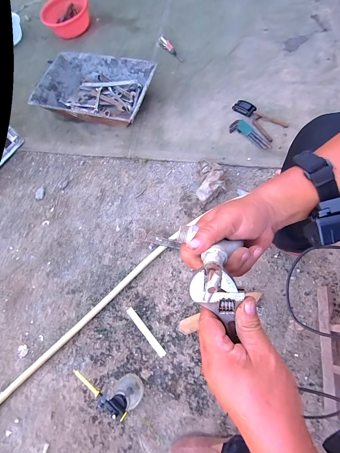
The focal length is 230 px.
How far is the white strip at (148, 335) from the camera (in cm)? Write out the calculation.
Endpoints: (128, 308), (164, 356)
Real span ≈ 19.0 cm
Span in the image = √((164 − 128)² + (356 − 308)²) = 60 px
Depth = focal length × real span / span in the image = 230 × 19.0 / 60 = 72.8 cm
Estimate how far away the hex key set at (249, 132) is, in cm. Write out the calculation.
Endpoints: (229, 126), (271, 146)
Real span ≈ 18.4 cm
Span in the image = √((271 − 229)² + (146 − 126)²) = 47 px
Depth = focal length × real span / span in the image = 230 × 18.4 / 47 = 90.0 cm
